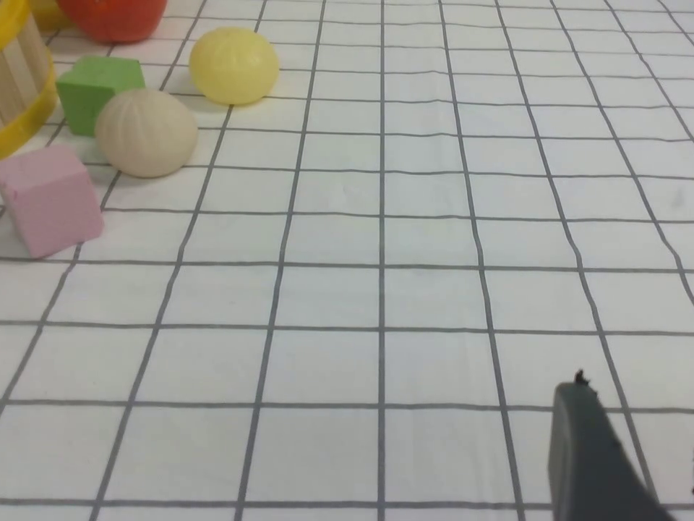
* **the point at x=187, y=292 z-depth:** 304 millimeters.
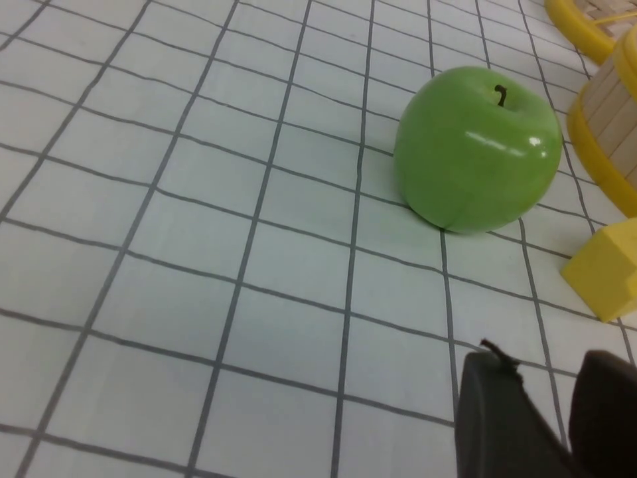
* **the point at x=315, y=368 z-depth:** 230 millimeters.
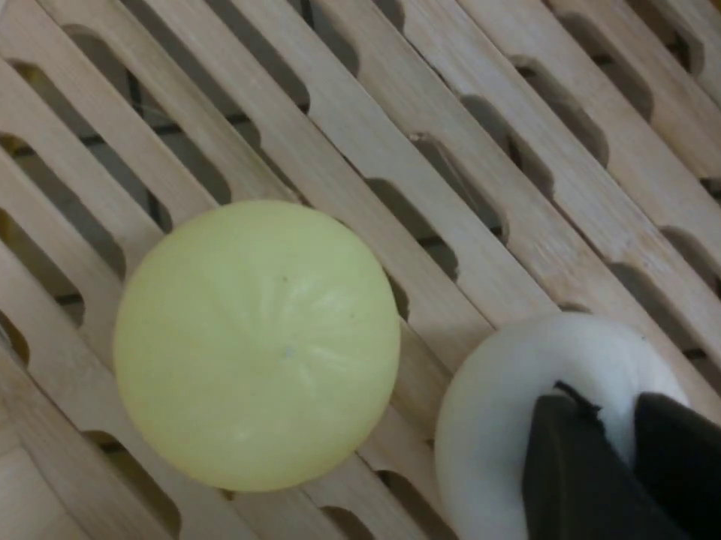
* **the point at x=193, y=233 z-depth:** 125 millimeters.
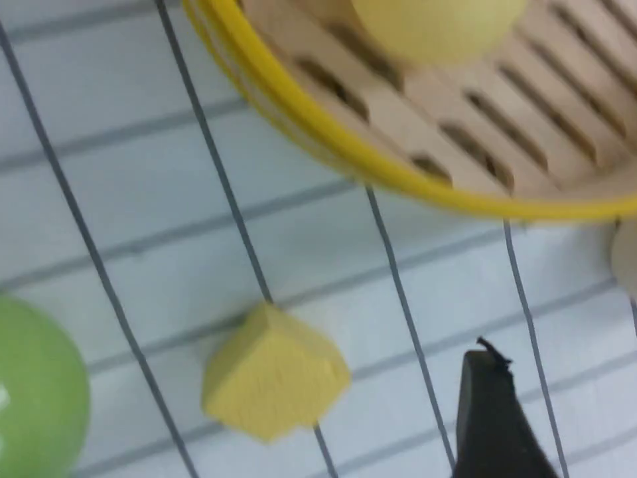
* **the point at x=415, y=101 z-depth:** 189 millimeters.
